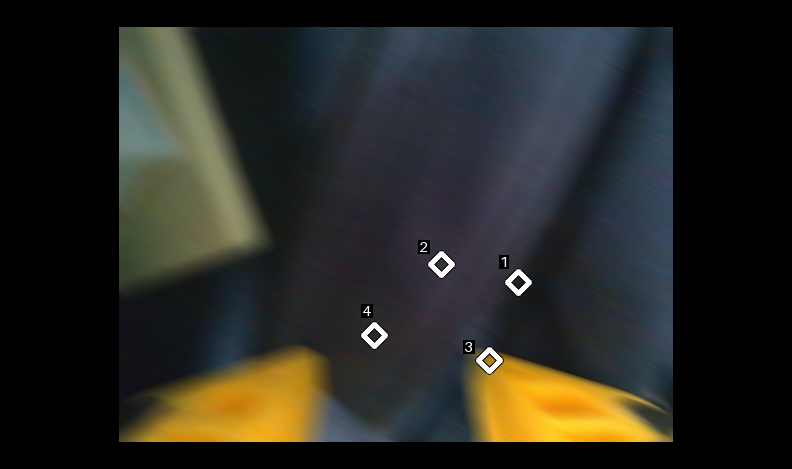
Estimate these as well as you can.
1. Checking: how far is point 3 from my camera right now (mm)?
84 mm
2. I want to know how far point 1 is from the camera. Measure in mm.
88 mm
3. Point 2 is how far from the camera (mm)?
85 mm
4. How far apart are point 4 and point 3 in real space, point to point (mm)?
31 mm
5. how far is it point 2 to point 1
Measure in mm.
21 mm
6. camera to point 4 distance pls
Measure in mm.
95 mm
